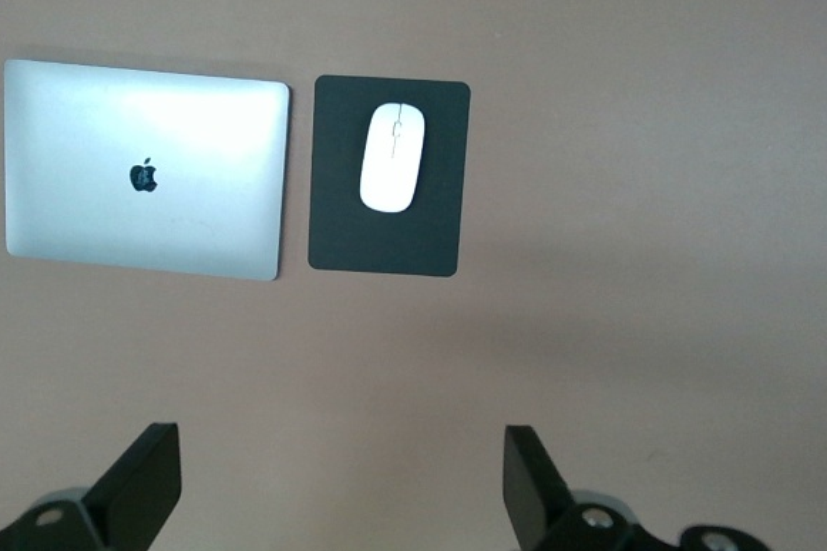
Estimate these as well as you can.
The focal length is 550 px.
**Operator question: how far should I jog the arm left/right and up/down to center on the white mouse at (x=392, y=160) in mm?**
Move the gripper 26 millimeters to the right and 114 millimeters up.

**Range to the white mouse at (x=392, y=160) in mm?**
Approximately 571 millimeters.

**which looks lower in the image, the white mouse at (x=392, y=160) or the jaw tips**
The jaw tips are lower in the image.

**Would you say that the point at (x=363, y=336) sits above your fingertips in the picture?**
Yes.

